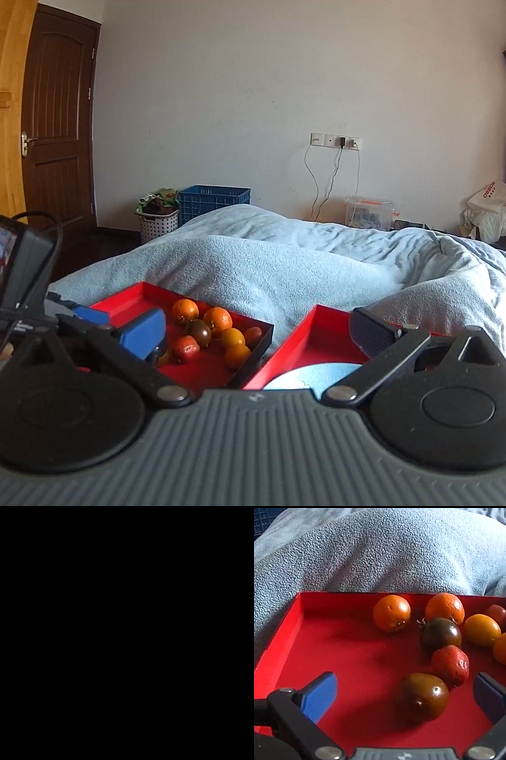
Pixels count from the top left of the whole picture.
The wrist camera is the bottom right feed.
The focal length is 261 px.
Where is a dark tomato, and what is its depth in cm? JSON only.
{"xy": [424, 697], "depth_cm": 16.8}
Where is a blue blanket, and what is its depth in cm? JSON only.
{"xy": [399, 544], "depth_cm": 28.4}
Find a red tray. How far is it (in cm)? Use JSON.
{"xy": [344, 648], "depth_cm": 25.4}
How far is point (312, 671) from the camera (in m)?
0.227
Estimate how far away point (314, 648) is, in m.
0.251
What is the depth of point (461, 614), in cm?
26.3
